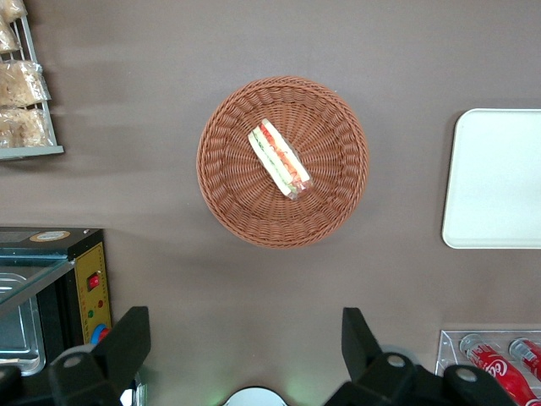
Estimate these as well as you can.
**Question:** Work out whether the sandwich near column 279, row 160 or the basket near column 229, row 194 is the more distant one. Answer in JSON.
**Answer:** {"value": "basket"}

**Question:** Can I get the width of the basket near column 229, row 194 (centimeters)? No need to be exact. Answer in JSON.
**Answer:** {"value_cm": 29}

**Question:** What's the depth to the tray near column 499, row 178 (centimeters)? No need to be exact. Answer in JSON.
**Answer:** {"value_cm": 62}

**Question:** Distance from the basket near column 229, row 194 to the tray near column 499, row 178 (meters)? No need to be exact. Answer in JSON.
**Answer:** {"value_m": 0.51}

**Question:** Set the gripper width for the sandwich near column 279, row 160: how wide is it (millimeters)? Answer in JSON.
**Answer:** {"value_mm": 49}

